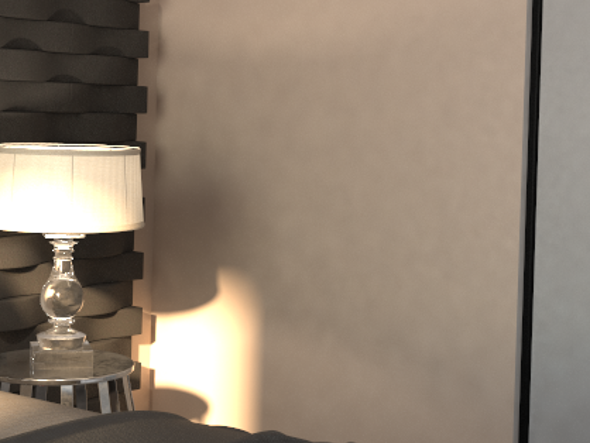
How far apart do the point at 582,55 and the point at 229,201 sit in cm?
139

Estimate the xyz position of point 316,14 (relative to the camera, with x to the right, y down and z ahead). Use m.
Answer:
(0.08, -0.71, 4.21)

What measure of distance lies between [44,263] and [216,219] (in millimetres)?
680

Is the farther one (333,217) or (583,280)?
(333,217)

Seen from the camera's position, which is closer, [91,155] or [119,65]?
[91,155]

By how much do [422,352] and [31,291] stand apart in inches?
50.7

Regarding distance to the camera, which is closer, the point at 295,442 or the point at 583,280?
the point at 295,442

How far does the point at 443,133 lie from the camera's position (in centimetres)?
397

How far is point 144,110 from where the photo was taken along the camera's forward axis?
4.44 meters

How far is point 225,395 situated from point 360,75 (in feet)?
4.19

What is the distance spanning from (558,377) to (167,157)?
5.43ft

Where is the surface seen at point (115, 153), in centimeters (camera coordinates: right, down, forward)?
(-50, -19, 344)

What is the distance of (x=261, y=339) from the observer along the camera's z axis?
14.5ft

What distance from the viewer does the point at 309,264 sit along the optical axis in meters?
4.29

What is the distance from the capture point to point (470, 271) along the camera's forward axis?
3946mm

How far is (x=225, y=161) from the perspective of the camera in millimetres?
4468

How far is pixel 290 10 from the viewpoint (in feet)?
14.0

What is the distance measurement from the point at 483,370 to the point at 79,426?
1.92 metres

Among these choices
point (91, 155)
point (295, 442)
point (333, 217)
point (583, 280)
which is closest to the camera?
point (295, 442)

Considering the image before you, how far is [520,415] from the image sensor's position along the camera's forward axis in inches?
155

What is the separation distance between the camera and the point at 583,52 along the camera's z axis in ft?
12.3

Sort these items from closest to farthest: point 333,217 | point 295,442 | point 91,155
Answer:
point 295,442, point 91,155, point 333,217

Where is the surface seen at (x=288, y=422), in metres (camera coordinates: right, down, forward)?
(-0.02, 0.70, 4.38)
